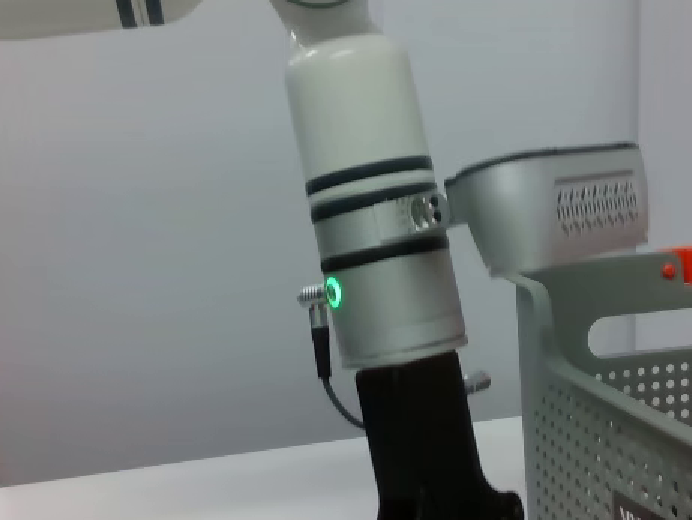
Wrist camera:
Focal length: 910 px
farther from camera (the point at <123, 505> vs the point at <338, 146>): the point at <123, 505>
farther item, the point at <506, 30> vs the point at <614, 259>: the point at <506, 30>
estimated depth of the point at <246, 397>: 95 cm
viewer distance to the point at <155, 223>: 92 cm
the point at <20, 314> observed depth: 92 cm
